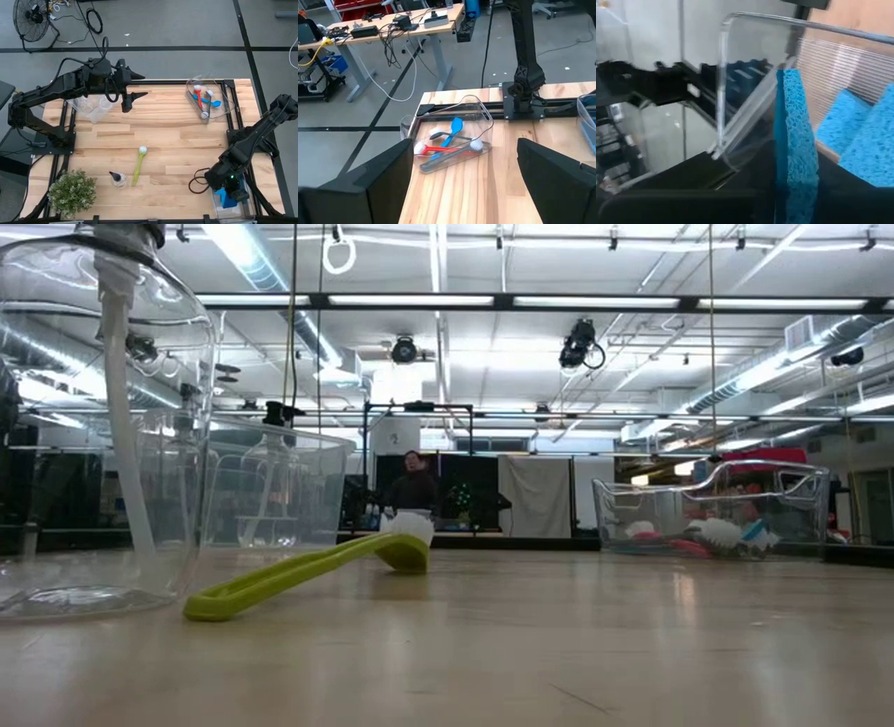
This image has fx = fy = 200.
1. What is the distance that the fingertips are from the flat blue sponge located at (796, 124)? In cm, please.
3.2
